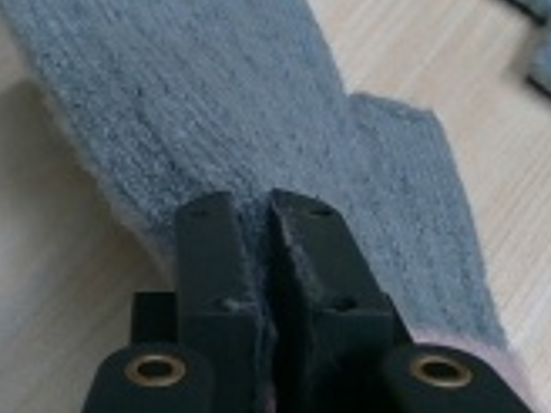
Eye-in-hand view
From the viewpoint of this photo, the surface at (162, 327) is 9 cm away.
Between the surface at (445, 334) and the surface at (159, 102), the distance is 7 cm.
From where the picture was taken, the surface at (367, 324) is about 8 cm away.
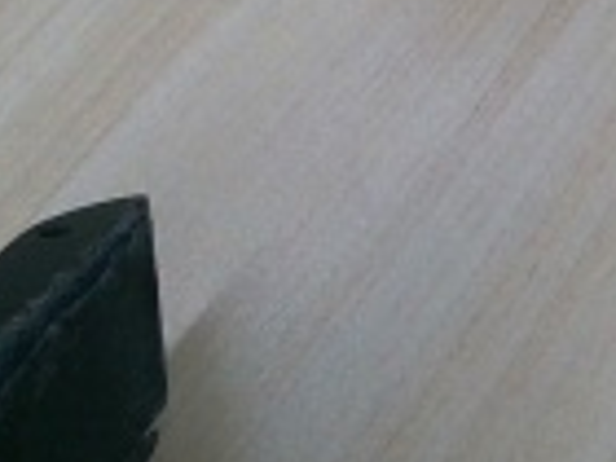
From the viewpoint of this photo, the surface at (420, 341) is 10 cm away.
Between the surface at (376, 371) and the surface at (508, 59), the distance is 4 cm.
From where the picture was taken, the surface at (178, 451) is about 10 cm away.
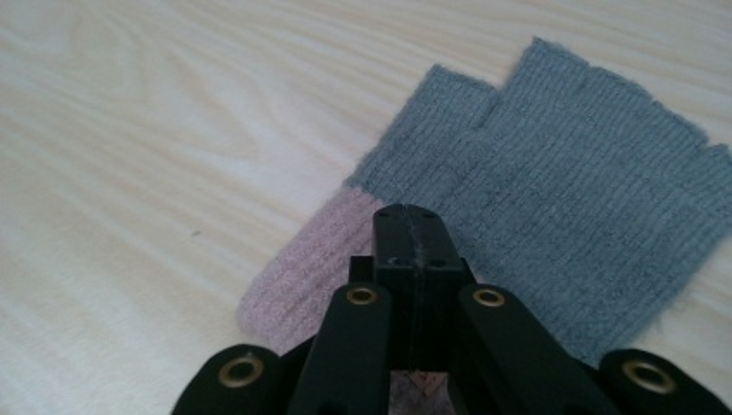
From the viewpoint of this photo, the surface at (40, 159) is 14 cm away.
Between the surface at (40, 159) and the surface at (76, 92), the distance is 3 cm.
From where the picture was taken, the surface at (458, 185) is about 12 cm away.
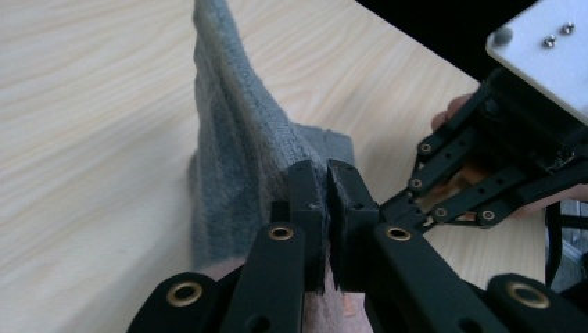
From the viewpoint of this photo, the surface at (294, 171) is 10 cm away.
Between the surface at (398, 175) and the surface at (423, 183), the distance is 7 cm.
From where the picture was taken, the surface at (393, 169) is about 25 cm away.
